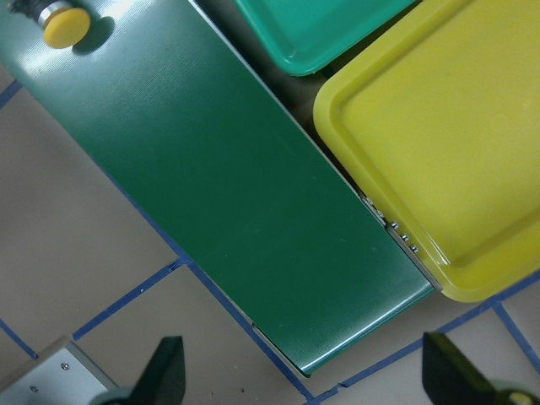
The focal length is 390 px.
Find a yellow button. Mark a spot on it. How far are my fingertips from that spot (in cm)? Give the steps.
Where the fingertips would meet: pixel (301, 346), depth ~ 16.0 cm
Yellow button: pixel (68, 25), depth ~ 29.2 cm
Ahead = object depth - fingertip depth = 29.2 - 16.0 = 13.2 cm
Right of the fingertips ~ -16.6 cm
Down from the fingertips ~ -19.1 cm
Distance = sqrt(ahead**2 + right**2 + down**2) = sqrt(13.2**2 + (-16.6)**2 + (-19.1)**2) = 28.5 cm
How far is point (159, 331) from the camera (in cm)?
46.1
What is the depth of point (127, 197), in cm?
41.6
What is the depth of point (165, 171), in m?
0.33
